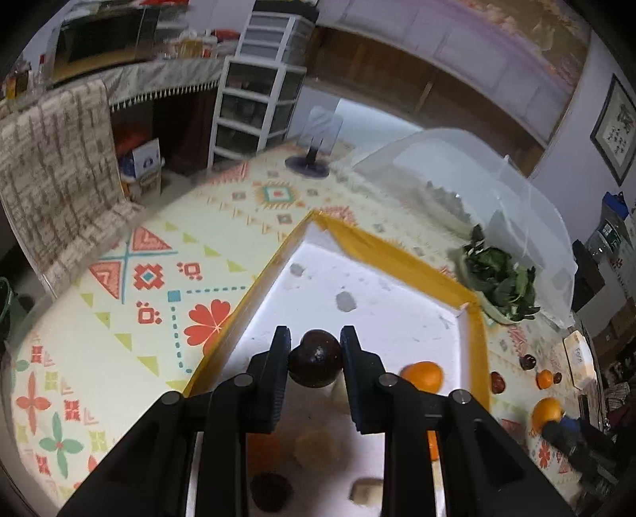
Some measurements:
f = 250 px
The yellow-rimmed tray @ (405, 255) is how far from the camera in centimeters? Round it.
about 25 cm
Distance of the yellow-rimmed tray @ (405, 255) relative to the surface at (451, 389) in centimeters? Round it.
about 15 cm
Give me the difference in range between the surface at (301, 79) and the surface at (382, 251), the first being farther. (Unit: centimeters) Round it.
about 84 cm
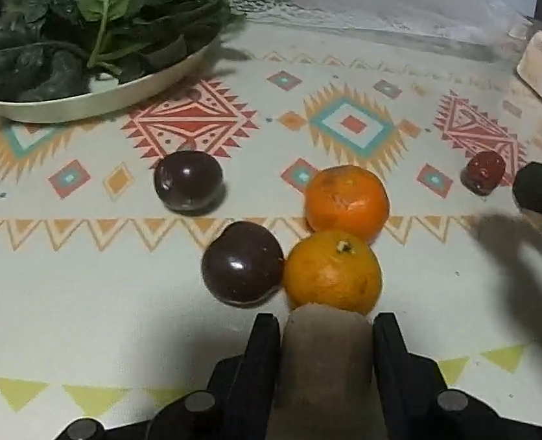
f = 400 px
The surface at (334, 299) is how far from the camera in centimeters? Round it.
about 12 cm
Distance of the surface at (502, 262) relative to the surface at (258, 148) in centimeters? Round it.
about 13 cm
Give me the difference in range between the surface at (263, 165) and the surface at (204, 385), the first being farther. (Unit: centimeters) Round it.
about 7 cm
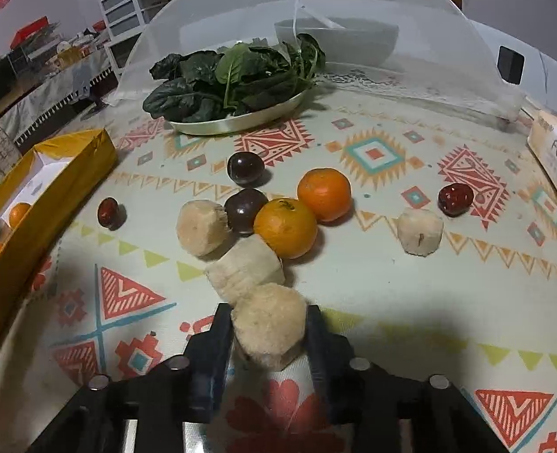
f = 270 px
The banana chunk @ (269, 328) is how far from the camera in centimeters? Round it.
about 10 cm
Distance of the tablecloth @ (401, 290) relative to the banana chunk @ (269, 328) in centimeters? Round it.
about 8 cm
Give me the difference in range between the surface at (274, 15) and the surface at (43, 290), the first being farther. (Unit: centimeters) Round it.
about 22 cm
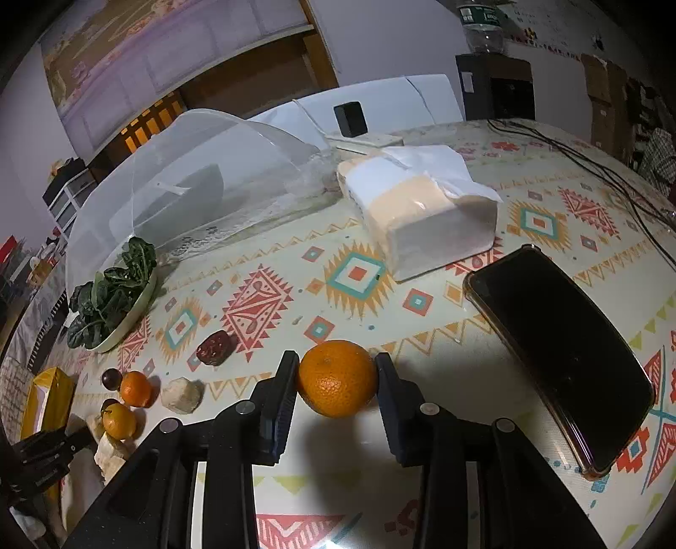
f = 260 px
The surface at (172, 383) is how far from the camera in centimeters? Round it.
about 16 cm
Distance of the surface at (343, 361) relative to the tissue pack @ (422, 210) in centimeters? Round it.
about 10 cm
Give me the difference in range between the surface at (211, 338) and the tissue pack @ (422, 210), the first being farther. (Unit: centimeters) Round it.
about 3 cm
